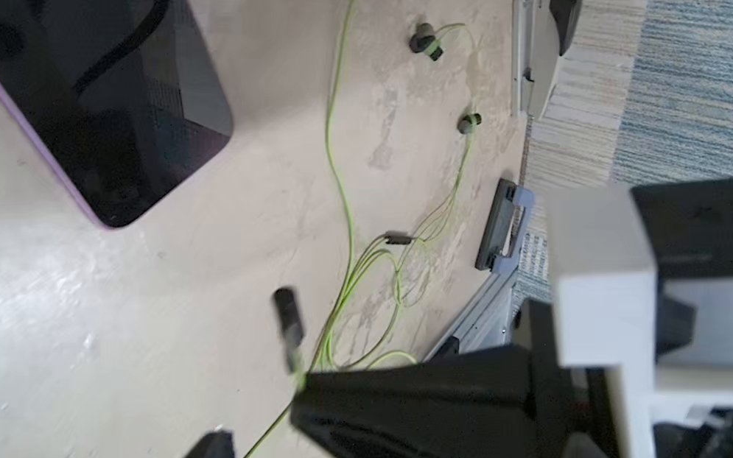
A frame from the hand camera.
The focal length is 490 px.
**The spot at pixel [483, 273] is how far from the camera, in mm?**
About 574 mm.

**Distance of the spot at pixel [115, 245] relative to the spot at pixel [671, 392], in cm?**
About 19.3 cm.

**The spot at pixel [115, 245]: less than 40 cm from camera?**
Yes.

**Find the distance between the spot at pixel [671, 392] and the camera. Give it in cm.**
About 10.8 cm.

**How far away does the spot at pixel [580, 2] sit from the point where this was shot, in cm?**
About 42.6 cm.

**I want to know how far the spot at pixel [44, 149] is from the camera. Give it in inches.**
About 6.6 in.

